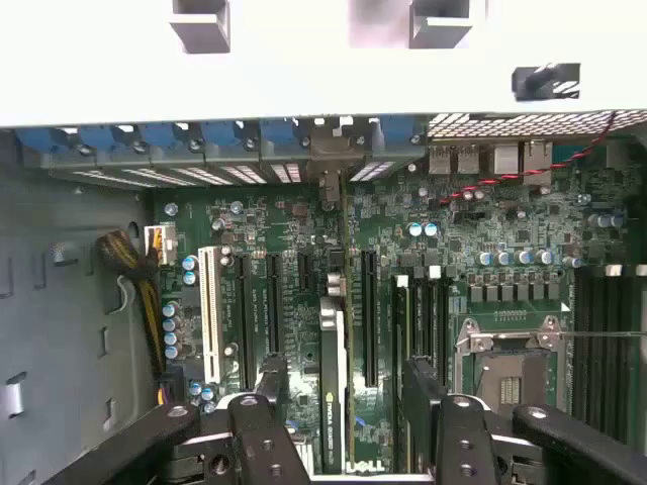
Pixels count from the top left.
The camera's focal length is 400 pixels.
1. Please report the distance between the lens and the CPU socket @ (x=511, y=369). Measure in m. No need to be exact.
Approximately 0.27 metres.
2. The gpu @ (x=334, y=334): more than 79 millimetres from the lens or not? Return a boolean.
True
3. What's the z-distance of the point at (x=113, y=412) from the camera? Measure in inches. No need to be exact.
Approximately 8 inches.
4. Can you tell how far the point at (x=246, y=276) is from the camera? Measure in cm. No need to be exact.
Approximately 25 centimetres.
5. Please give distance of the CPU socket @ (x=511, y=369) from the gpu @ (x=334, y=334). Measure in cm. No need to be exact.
Approximately 15 centimetres.
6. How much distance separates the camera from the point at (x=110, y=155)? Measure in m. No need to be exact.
Approximately 0.14 metres.
